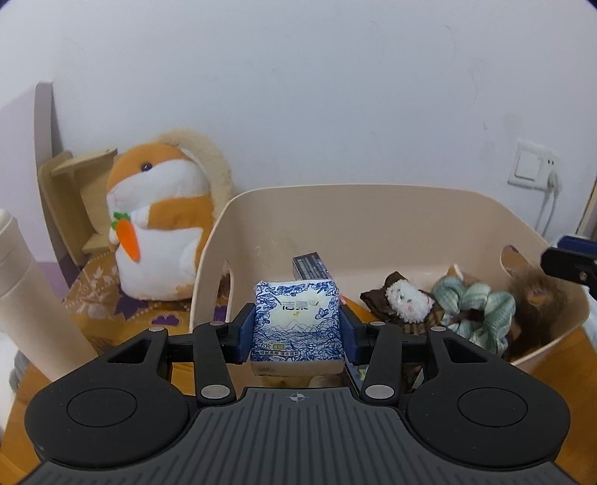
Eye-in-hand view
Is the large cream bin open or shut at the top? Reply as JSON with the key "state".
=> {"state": "open"}
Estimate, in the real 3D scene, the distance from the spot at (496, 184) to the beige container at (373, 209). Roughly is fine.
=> 0.32 metres.
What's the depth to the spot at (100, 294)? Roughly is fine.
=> 0.30 metres.
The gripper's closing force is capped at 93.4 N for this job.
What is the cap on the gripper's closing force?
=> The closing force is capped at 93.4 N.
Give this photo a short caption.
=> Gripper holding a patterned pack by a cream bin
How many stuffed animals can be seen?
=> There is one stuffed animal.
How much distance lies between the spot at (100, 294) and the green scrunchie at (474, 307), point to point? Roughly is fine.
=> 0.41 metres.
